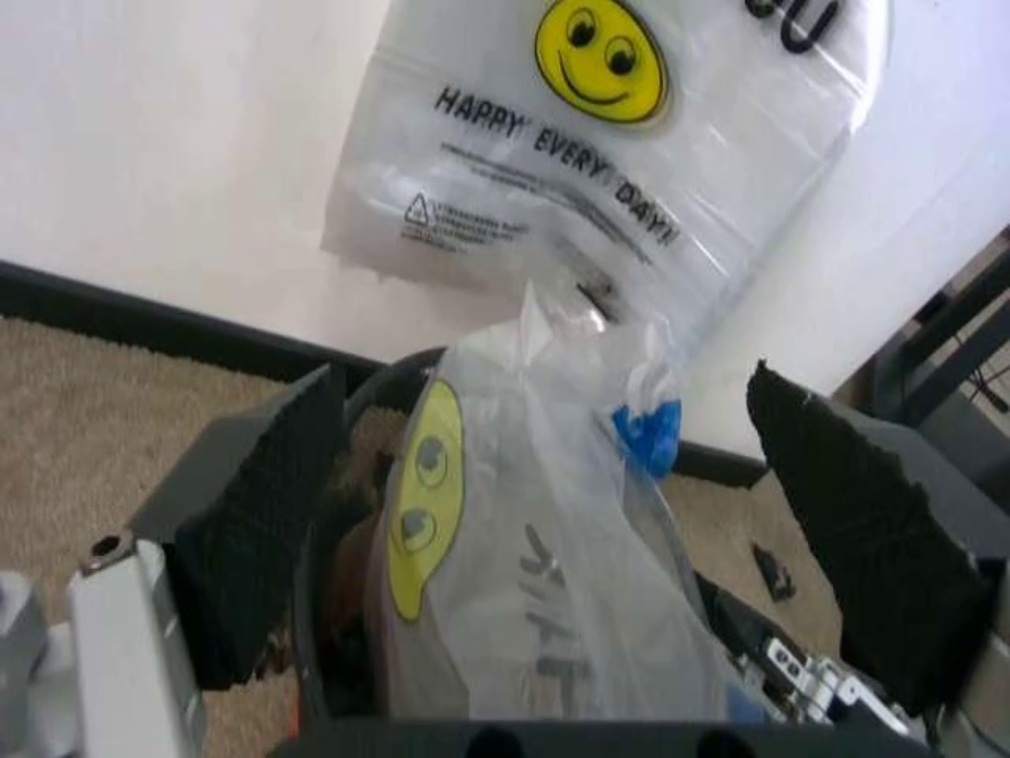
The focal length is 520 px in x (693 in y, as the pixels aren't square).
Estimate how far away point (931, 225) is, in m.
0.545
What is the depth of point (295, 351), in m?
0.545
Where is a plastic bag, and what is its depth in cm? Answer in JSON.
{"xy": [616, 150], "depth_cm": 40.5}
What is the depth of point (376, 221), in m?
0.357
